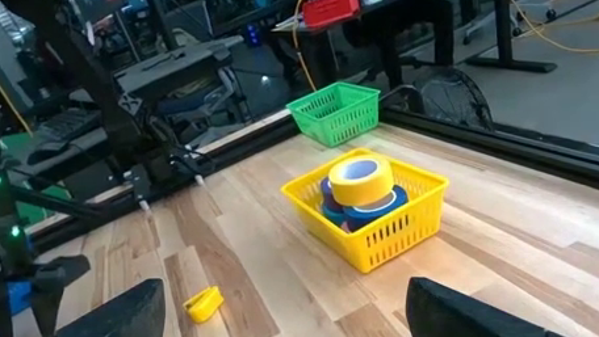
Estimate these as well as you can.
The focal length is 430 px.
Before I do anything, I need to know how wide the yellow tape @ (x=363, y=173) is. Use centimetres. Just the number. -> 5.8
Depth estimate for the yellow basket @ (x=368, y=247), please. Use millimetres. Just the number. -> 383
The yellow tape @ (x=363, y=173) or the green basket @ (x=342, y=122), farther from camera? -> green basket
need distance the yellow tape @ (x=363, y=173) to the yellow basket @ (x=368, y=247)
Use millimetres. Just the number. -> 84
